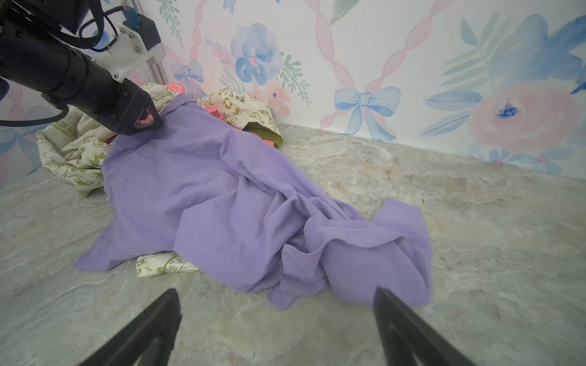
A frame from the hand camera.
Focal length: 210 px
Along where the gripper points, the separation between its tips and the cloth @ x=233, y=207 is 18.3 cm.
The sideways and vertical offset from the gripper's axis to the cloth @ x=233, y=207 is 6.0 cm to the left and 7.3 cm down.
